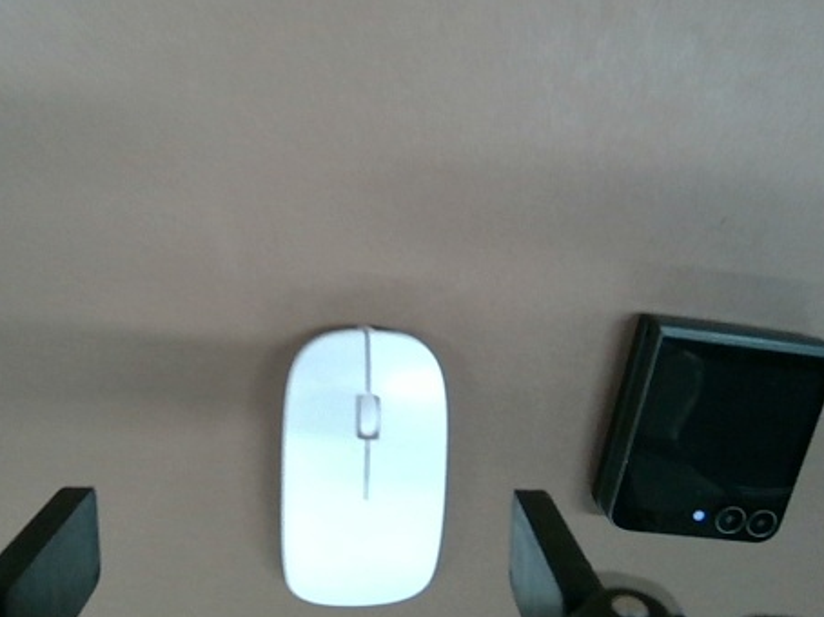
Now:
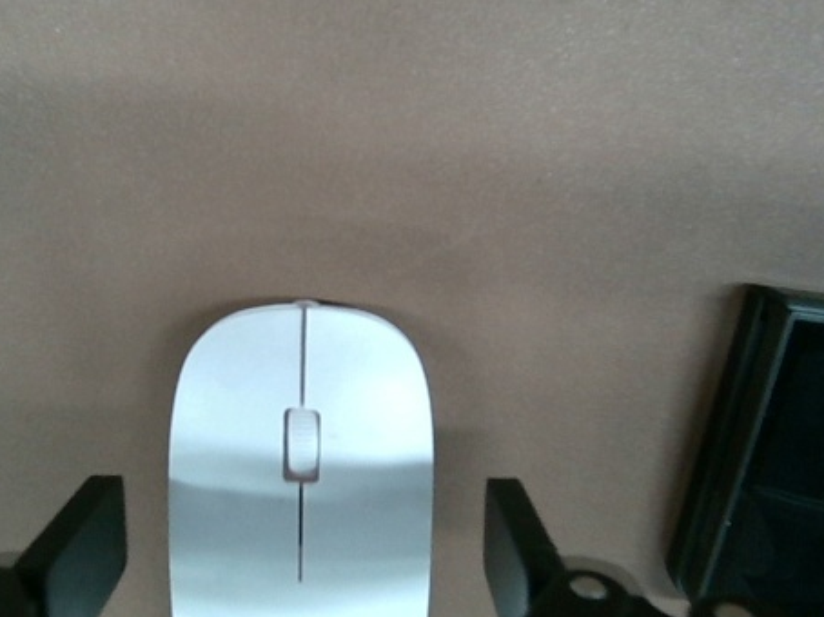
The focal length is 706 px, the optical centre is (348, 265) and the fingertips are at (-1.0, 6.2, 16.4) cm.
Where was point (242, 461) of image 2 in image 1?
[330, 427]
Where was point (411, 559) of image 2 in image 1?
[433, 485]
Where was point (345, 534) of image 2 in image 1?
[394, 471]
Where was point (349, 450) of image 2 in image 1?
[396, 421]
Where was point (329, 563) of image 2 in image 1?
[384, 489]
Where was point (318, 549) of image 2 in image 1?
[377, 480]
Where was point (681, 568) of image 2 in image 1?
[600, 493]
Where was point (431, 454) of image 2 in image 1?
[445, 423]
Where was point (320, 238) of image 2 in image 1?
[373, 287]
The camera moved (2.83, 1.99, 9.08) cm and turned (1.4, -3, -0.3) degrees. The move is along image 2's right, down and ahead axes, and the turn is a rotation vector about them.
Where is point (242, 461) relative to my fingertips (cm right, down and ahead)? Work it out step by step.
Match in image 1: (330, 427)
Lens distortion: small
With the camera's turn undone = (330, 427) rotated by (-1.4, 3, 0.3) degrees = (366, 445)
Parallax in x = 366 - 242 = 124 px
Pixels from centre = 366 - 348 = 18 px
Depth = (focal length × move right - pixels from centre × move ahead) / parallax = (706 × 2.83 - 18 × 9.08) / 124 = (1997.98 - 163.44) / 124 = 1834.54 / 124 = 14.8 cm
Right of the camera = (x - centre x) × depth / focal length = (242 - 348) × 14.8 / 706 = -2.2 cm
Down from the camera = (y - centre y) × depth / focal length = (461 - 265) × 14.8 / 706 = 4.1 cm
From the fingertips = (right, down, depth) - fingertips = (-2.2, 4.1, 14.8) - (-1.0, 6.2, 16.4) = (-1.2, -2.1, -1.6) cm
Between the fingers? no
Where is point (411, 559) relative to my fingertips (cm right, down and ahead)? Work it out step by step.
Match in image 1: (433, 485)
Lens distortion: small
With the camera's turn undone = (433, 485) rotated by (-1.4, 3, 0.3) degrees = (470, 506)
Parallax in x = 470 - 411 = 59 px
Pixels from centre = 470 - 348 = 122 px
Depth = (focal length × move right - pixels from centre × move ahead) / parallax = (706 × 2.83 - 122 × 9.08) / 59 = (1997.98 - 1107.76) / 59 = 890.22 / 59 = 15.1 cm
Right of the camera = (x - centre x) × depth / focal length = (411 - 348) × 15.1 / 706 = 1.3 cm
Down from the camera = (y - centre y) × depth / focal length = (559 - 265) × 15.1 / 706 = 6.3 cm
From the fingertips = (right, down, depth) - fingertips = (1.3, 6.3, 15.1) - (-1.0, 6.2, 16.4) = (2.3, 0.1, -1.3) cm
Between the fingers? maybe
